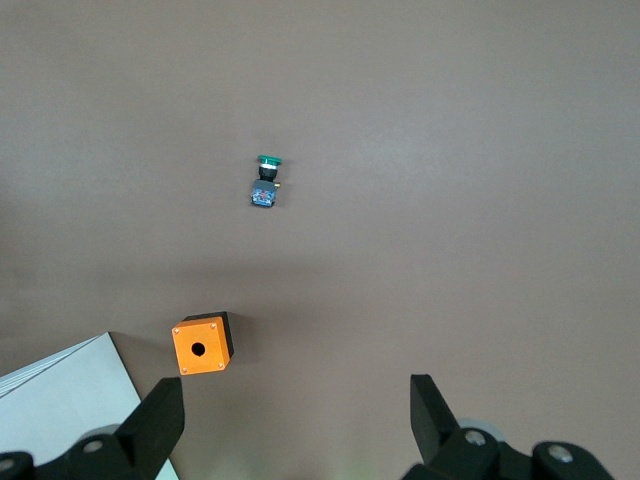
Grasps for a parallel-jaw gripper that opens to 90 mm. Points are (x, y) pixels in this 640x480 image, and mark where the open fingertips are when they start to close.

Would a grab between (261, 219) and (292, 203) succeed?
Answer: No

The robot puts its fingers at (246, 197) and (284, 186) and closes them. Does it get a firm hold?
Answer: Yes

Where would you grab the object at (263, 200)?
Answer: [[248, 189], [282, 196]]

